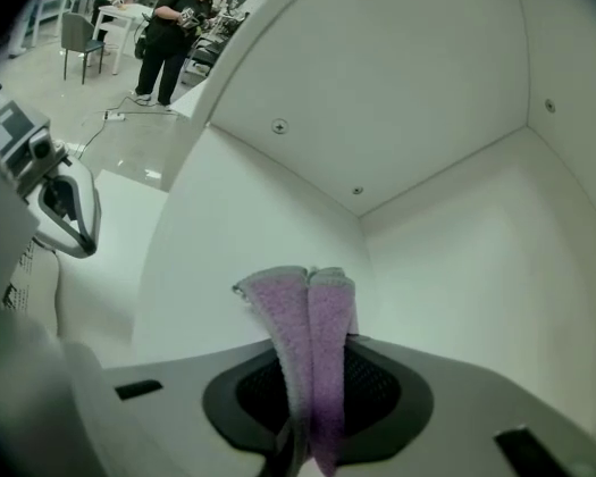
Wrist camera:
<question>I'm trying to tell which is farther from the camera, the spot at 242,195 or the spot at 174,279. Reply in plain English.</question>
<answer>The spot at 242,195 is further.</answer>
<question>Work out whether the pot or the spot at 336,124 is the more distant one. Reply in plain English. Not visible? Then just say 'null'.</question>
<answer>null</answer>
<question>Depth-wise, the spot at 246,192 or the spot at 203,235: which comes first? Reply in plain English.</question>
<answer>I'd say the spot at 203,235.</answer>
